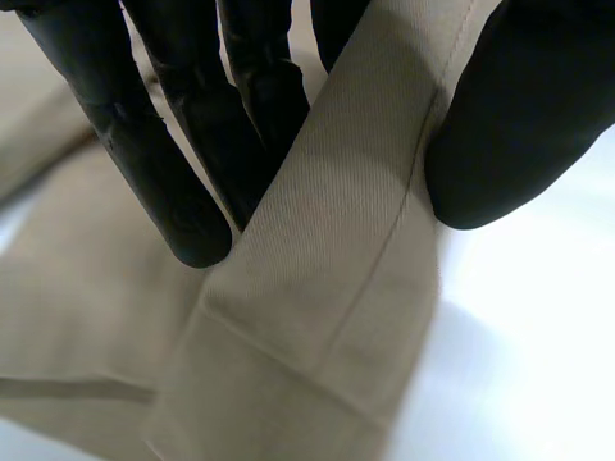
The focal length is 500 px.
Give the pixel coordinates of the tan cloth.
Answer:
[328, 282]

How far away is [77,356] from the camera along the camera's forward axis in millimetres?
188

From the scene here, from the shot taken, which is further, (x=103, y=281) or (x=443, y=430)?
(x=103, y=281)

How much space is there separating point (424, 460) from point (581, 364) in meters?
0.06

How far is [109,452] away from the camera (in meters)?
0.17

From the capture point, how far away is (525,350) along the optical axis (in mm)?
165

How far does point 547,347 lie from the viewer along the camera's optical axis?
0.539 feet

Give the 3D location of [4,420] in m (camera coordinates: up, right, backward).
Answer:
(-0.069, -0.110, -0.181)

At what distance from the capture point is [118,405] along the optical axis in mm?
182

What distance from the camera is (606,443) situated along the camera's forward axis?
0.15 m

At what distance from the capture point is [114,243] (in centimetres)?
21.8

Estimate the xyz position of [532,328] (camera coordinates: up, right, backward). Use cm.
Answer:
(-3.4, 7.7, -16.8)

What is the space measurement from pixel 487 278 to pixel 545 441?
57 millimetres

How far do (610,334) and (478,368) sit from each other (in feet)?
0.16

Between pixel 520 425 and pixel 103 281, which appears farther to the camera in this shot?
pixel 103 281

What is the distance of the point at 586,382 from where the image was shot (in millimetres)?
158

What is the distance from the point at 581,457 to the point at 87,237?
20.5cm
